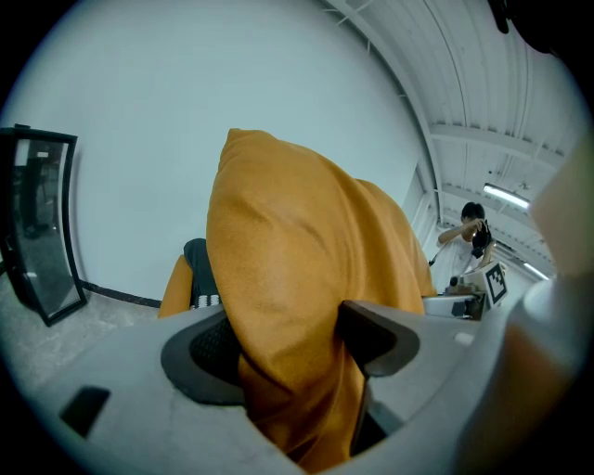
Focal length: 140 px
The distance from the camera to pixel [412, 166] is 161.3 cm.
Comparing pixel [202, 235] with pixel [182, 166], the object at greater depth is pixel [202, 235].
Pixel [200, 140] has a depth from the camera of 54.2 cm.
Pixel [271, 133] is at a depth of 69.8 cm.
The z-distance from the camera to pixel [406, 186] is 170.9 cm.
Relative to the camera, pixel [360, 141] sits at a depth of 101.1 cm.
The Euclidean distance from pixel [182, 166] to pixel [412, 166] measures 261.7 cm.
